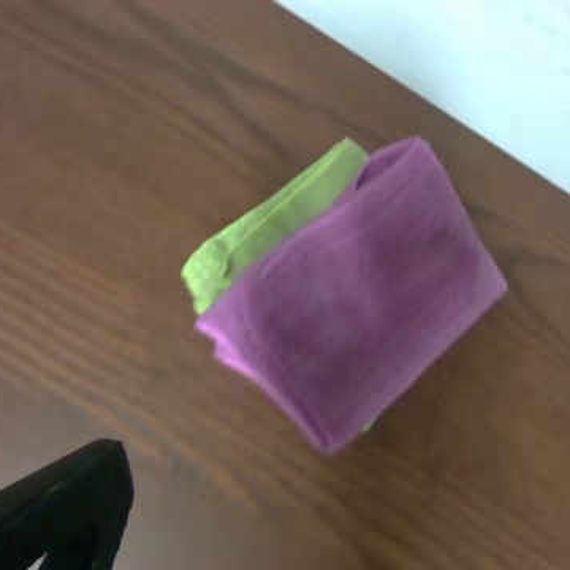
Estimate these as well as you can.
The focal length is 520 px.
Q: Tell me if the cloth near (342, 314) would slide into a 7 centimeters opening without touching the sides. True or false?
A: False
